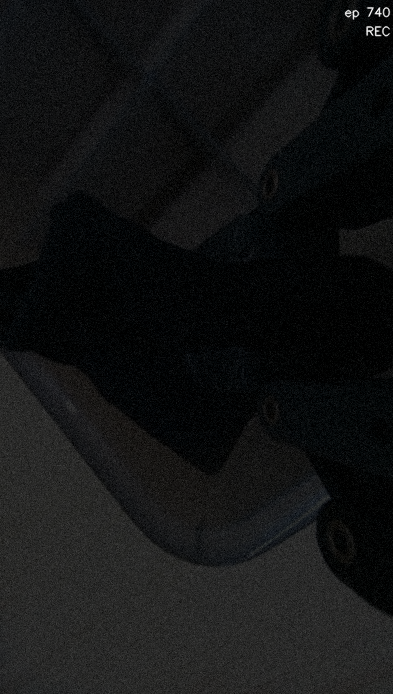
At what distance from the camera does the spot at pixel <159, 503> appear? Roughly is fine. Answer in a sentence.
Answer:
The spot at pixel <159, 503> appears at a camera distance of 9 cm.
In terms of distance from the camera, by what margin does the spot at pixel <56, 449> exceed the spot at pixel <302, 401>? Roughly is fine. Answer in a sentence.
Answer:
The distance from the camera to the spot at pixel <56, 449> exceeds that to the spot at pixel <302, 401> by 14 cm.
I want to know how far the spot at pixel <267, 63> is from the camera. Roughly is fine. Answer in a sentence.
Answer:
Looking through the camera, the spot at pixel <267, 63> is about 15 cm away.
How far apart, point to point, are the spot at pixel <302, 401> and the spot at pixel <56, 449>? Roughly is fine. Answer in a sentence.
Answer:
Going straight from the spot at pixel <302, 401> to the spot at pixel <56, 449> covers 17 cm.
